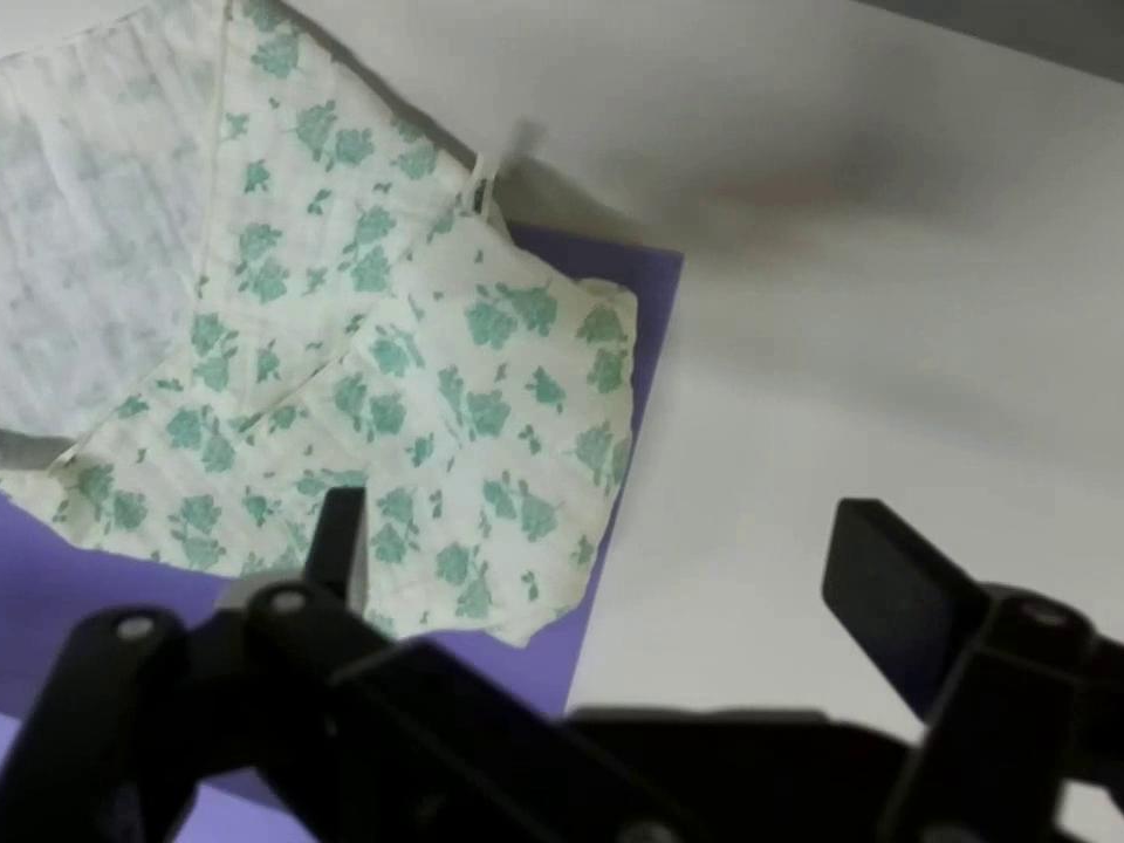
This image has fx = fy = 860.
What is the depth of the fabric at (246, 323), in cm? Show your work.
Physical size ~ 18.7 cm
Endpoints: (69, 540), (409, 125)
Size in the image = sqrt((409 - 69)**2 + (540 - 125)**2) = 536 px
Depth = focal length * physical size / size in the image = 860 * 18.7 / 536 = 30.0 cm
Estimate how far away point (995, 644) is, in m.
0.103
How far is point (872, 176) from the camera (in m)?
0.286
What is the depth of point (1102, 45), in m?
0.274
